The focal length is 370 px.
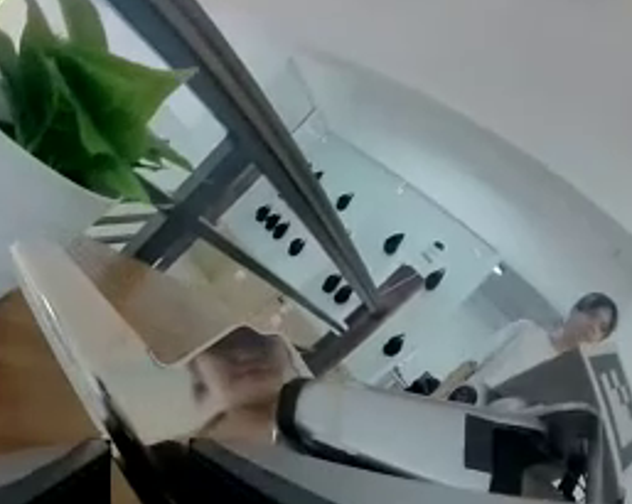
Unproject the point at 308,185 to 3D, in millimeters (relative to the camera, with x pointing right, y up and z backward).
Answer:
(-13, 143, -831)

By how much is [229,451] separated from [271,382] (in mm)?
49

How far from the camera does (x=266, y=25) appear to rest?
3.151m

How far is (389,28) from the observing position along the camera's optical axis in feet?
9.017

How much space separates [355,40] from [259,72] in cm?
114.4

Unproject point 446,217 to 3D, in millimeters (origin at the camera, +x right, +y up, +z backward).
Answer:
(1436, 369, -4363)

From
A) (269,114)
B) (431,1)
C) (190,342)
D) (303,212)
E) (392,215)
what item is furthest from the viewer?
(392,215)

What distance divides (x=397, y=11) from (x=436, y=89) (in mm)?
824

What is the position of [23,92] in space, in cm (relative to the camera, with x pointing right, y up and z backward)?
(-12.1, 7.5, -12.1)

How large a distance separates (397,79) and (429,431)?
2.741 m

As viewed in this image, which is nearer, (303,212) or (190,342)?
(190,342)

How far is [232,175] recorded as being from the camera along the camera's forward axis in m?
0.657

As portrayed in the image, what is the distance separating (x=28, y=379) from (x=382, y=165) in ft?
15.678

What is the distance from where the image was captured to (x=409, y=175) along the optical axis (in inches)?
176.95

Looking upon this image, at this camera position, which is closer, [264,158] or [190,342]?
[190,342]

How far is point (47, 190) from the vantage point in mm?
123

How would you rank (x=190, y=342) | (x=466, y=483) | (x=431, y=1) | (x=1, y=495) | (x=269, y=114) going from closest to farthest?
(x=1, y=495), (x=466, y=483), (x=190, y=342), (x=269, y=114), (x=431, y=1)

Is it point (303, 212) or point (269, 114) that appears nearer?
point (269, 114)

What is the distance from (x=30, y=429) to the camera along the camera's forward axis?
125 mm

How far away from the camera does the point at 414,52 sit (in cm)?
263.0

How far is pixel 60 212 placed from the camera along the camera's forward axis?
135 mm

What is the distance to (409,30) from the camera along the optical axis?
2697 mm

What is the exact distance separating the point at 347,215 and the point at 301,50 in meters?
2.023
